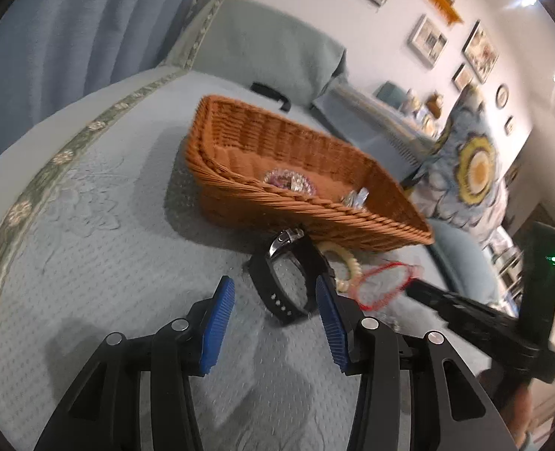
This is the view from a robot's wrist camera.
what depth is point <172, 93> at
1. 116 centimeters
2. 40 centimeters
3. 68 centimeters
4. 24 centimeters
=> 2
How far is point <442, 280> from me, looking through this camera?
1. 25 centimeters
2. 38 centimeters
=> 2
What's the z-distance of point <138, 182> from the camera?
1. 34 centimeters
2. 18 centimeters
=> 2
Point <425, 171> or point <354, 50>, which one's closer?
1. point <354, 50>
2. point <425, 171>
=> 2
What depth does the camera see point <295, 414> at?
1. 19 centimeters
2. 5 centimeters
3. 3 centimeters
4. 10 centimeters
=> 4
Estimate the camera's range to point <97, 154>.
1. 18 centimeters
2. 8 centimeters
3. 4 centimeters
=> 1
